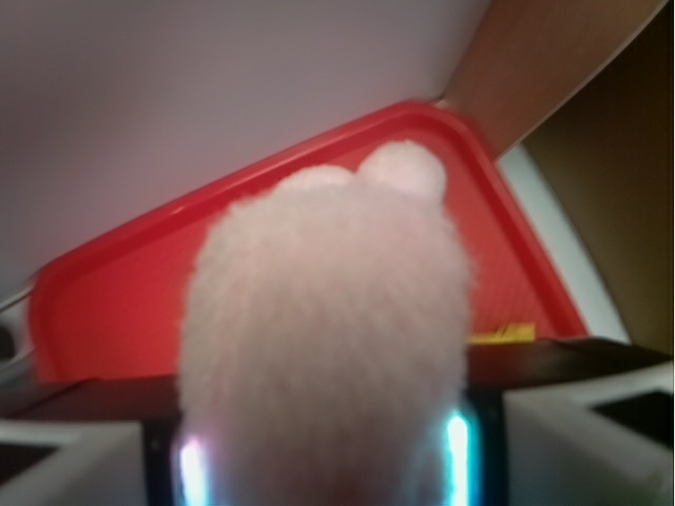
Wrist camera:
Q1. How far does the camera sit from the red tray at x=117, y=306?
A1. About 0.270 meters.

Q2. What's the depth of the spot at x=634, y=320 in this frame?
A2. About 0.261 meters.

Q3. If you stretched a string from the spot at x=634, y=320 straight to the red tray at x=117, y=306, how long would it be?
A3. About 0.418 meters.

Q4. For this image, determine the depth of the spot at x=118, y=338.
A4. About 0.267 meters.

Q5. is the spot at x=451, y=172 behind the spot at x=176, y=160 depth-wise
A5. Yes.

